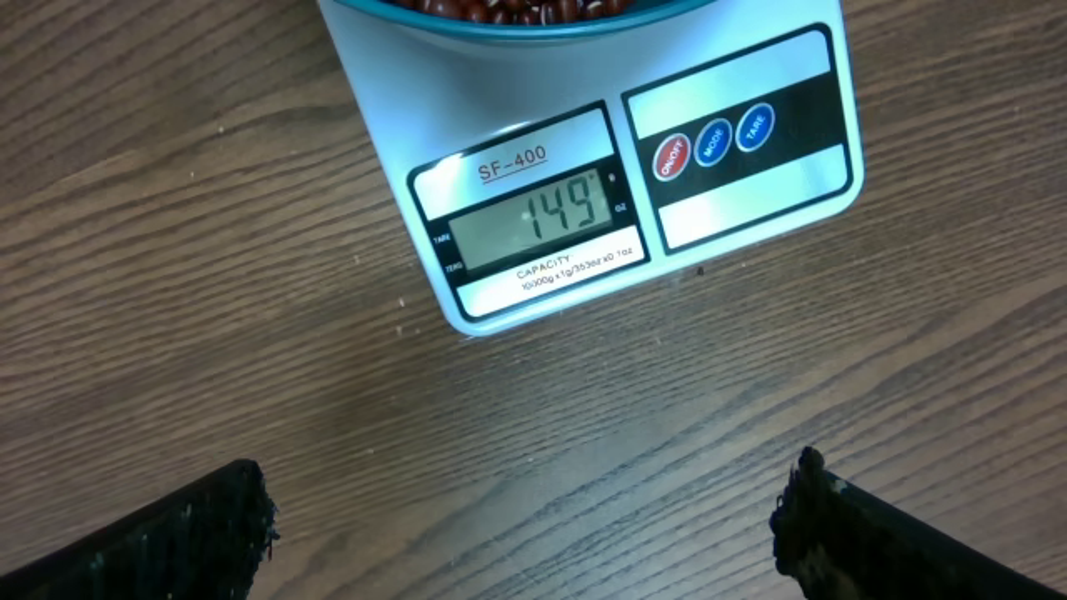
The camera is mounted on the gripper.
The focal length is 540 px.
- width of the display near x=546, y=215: 0.018 metres
